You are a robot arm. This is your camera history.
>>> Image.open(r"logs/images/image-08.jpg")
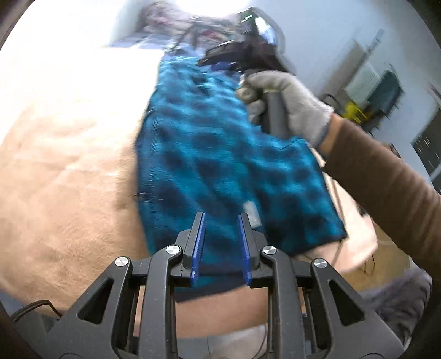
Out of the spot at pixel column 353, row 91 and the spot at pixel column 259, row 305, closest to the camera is the spot at pixel column 259, row 305.
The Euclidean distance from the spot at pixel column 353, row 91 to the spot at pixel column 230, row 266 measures 2507 mm.
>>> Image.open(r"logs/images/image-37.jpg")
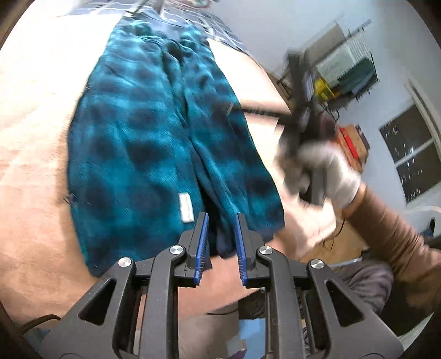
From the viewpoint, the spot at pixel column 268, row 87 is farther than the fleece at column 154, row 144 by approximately 434 mm.
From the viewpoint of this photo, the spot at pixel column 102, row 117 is 158 mm away.
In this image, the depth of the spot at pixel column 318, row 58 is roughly 1808 mm.
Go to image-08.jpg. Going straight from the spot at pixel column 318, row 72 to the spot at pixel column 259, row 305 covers 2573 mm.
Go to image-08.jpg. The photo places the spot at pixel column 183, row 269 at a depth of 70 mm.
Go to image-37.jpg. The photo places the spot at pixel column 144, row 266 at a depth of 69 mm.
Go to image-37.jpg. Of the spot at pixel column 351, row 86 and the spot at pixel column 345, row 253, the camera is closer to the spot at pixel column 345, row 253.
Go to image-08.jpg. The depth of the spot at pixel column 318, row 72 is 1740 mm.
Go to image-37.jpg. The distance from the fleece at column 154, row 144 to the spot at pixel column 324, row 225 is 456 mm.
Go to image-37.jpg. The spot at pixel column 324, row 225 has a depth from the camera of 395 mm.
